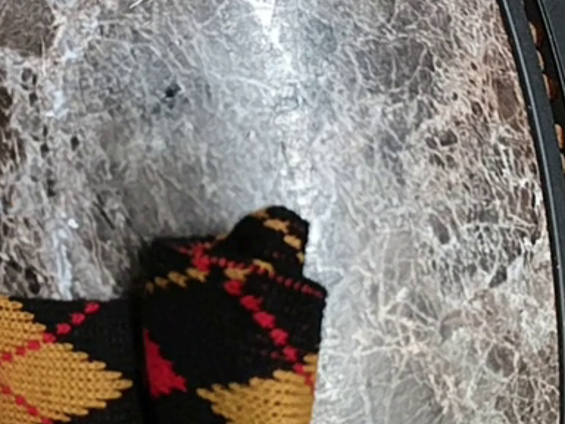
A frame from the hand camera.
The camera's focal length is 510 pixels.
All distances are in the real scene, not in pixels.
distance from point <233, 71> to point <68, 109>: 1.4 inches
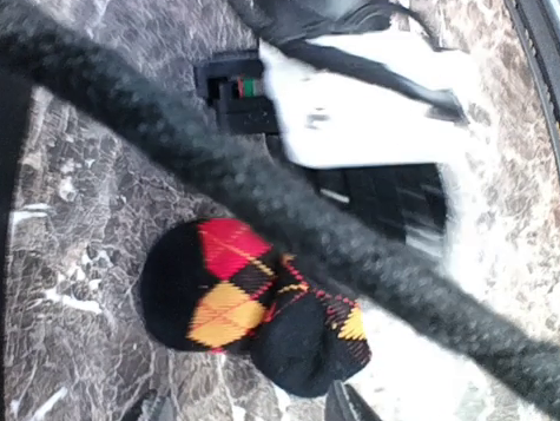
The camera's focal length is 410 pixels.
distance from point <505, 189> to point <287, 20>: 7.3 inches
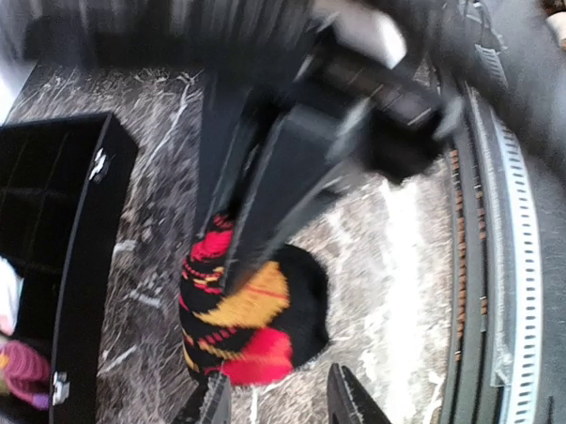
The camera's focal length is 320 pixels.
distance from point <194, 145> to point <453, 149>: 12.3 inches
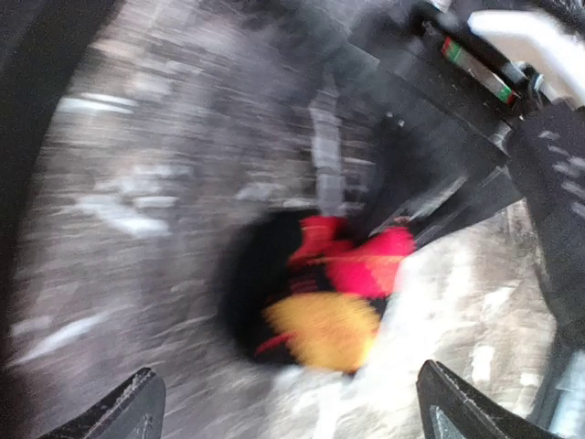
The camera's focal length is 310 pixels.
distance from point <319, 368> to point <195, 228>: 3.3 inches
